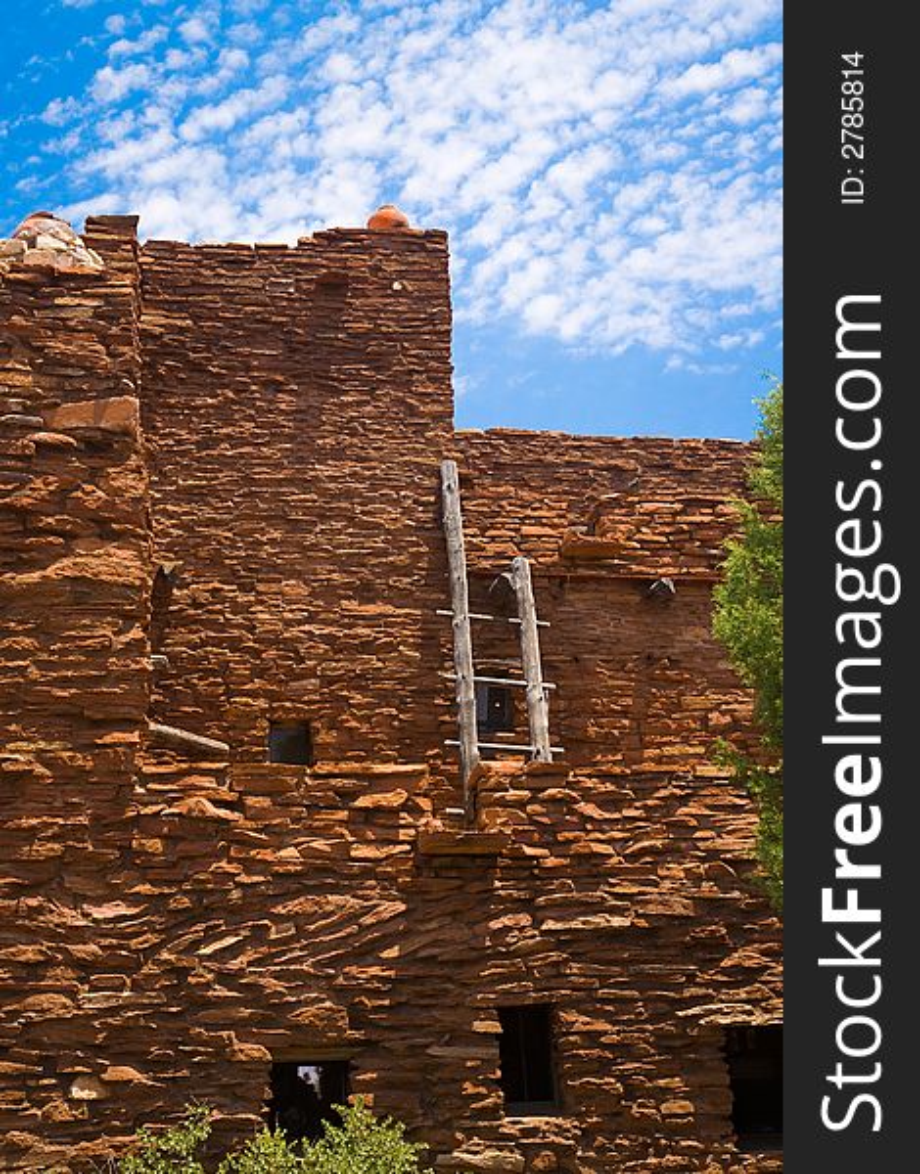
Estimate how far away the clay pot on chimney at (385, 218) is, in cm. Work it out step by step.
Opposite edges: (366, 222), (408, 218)
Real span ≈ 39.4 cm
Span in pixels = √((408 − 366)² + (222 − 218)²) = 42 px
Focal length ≈ 1370 px
Distance = focal length × real span ÷ span in pixels = 1370 × 39.4 ÷ 42 = 1285.2 cm
